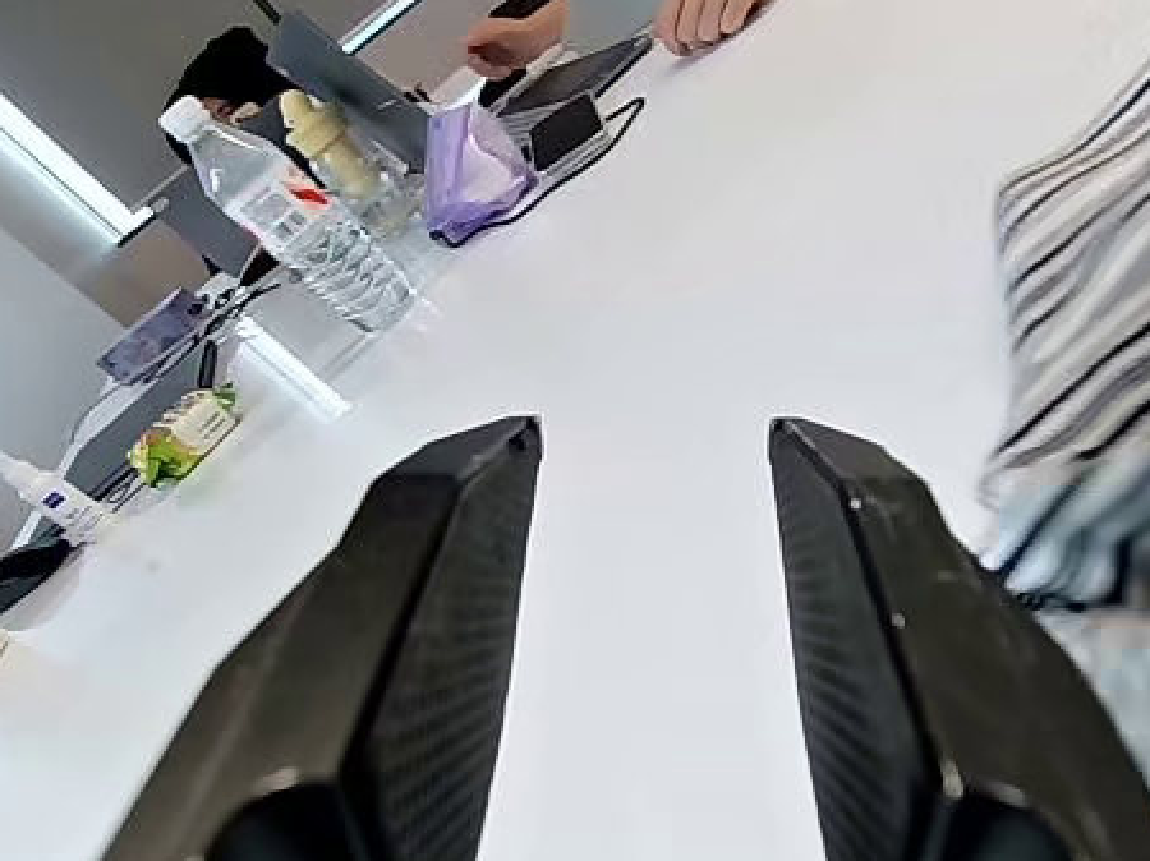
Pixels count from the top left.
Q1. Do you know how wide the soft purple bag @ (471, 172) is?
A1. approx. 97 millimeters

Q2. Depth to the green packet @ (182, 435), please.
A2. approx. 698 millimeters

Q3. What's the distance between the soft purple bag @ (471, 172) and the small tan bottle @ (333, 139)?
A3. approx. 225 millimeters

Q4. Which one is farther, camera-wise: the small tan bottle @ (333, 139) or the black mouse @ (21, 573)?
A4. the small tan bottle

